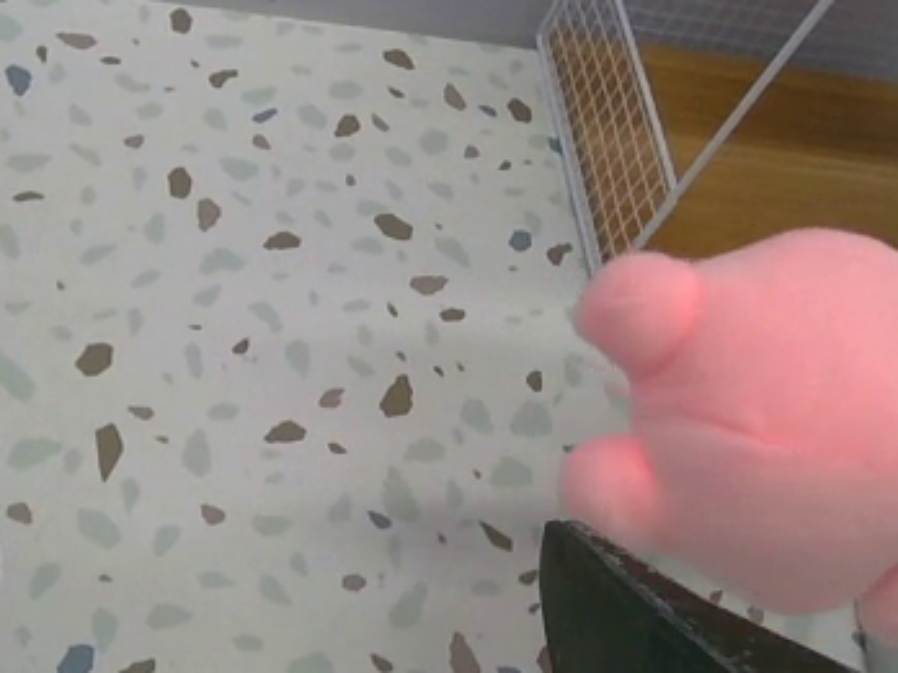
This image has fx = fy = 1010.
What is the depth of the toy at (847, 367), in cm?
29.4
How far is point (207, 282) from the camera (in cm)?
48.3
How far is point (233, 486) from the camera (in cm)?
43.4
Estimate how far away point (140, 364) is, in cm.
45.3
